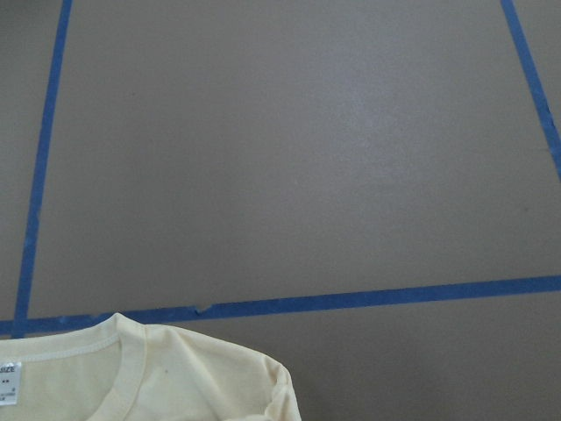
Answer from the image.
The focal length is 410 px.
Input: Is point column 330, row 190 farther from the camera than point column 113, row 82, or is it the other way around? Tell me briefly.
Output: Point column 113, row 82.
Input: For point column 5, row 19 and point column 345, row 312, which is farther from the camera? Tell me briefly.
Output: Looks like point column 5, row 19.
Input: Point column 219, row 15 or point column 482, row 360, farther from camera? Answer in a sentence.
Output: Point column 219, row 15 is farther.
Input: Give me the depth of point column 239, row 387. Answer in a sentence.
Output: Point column 239, row 387 sits about 25.8 centimeters away.
Input: What's the spatial distance between point column 5, row 19 and point column 330, row 190? Answer in a sentence.
Output: It comes to 35.9 centimeters.
